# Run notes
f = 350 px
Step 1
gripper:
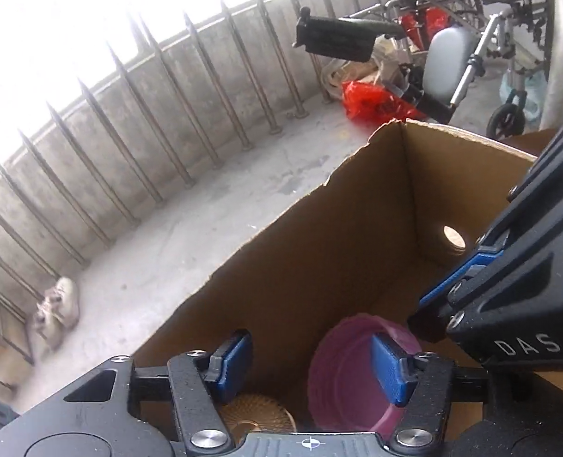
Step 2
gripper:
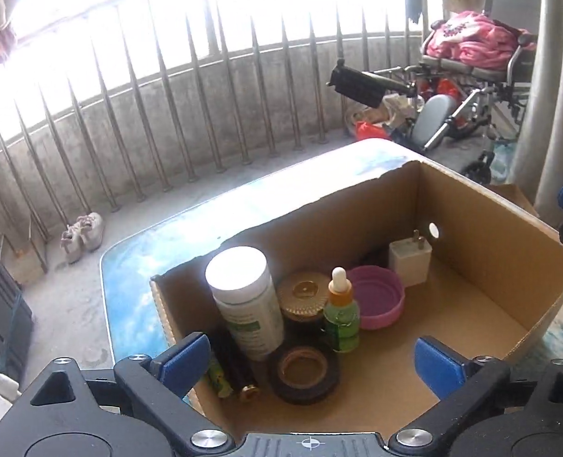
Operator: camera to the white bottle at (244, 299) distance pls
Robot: 26 centimeters
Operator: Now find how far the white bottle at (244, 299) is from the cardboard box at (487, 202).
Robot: 24 centimeters
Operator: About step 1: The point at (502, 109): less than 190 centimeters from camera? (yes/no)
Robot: yes
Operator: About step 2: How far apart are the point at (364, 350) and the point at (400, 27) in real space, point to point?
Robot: 180 centimeters
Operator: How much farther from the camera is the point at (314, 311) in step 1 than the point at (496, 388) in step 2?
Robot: 15 centimeters
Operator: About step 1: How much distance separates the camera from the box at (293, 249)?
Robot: 20 centimeters
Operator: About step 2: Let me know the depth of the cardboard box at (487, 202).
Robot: 29 centimeters
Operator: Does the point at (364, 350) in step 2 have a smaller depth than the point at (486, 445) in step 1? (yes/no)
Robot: no
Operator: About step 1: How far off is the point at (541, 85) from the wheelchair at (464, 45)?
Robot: 37 centimeters
